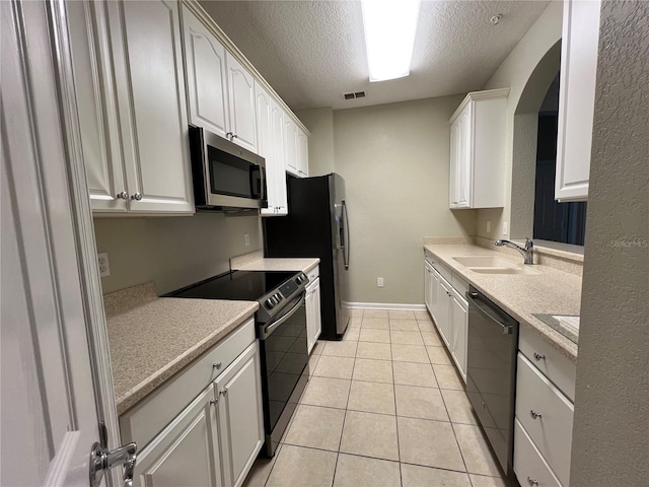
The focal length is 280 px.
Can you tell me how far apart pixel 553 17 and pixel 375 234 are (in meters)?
2.47

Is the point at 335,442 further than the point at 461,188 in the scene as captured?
No

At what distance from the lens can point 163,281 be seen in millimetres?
1610

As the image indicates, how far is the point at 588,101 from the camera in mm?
1144

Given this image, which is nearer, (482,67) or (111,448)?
(111,448)

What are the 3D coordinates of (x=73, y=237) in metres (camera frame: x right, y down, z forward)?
(-0.40, -0.01, 0.44)

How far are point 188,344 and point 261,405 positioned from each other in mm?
698

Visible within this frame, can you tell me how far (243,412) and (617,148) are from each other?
1.49 metres

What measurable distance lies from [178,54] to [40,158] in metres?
1.28

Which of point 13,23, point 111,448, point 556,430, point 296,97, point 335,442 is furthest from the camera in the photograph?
point 296,97

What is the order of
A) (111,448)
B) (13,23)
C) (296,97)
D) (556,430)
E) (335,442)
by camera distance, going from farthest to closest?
(296,97) → (335,442) → (556,430) → (111,448) → (13,23)

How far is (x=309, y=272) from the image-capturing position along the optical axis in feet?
8.08

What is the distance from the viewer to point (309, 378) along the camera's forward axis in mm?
2264

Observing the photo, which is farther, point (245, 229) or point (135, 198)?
point (245, 229)

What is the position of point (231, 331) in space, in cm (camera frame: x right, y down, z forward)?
(-39, 37, 117)

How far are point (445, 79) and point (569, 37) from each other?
1.83 metres

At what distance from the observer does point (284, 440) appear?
1659 millimetres

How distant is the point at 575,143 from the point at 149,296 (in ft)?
7.24

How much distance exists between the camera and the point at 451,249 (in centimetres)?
317

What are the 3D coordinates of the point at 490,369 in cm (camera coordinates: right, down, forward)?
(89, 67, 148)

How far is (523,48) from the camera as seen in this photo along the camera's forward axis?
2260 mm

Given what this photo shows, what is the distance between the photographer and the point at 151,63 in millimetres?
1158

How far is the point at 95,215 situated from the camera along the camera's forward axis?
1.06 meters
